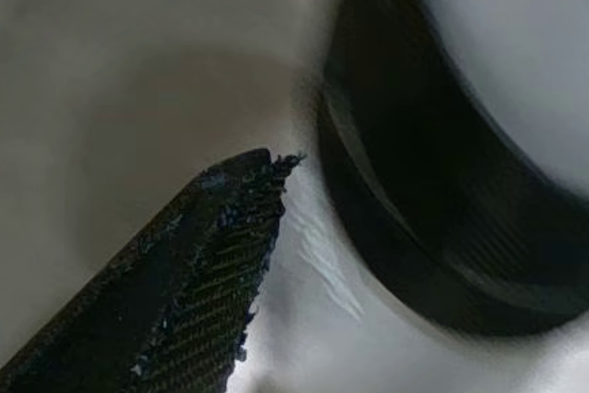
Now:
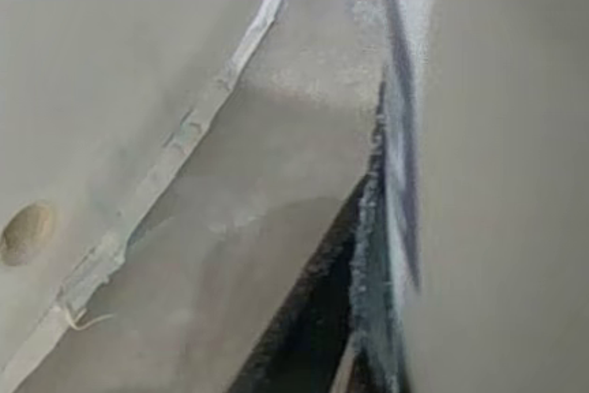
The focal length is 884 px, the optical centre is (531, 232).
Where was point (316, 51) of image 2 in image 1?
out of view
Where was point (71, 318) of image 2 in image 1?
out of view
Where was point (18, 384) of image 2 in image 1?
out of view
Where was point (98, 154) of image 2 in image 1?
out of view
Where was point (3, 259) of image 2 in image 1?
out of view
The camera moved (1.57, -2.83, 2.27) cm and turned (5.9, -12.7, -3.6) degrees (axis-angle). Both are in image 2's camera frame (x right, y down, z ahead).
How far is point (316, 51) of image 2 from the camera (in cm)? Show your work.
Match in image 1: out of view, so can't triangulate
Estimated depth ~ 31.5 cm
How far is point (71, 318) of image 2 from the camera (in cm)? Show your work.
Match in image 1: out of view, so can't triangulate
Estimated depth ~ 25.7 cm
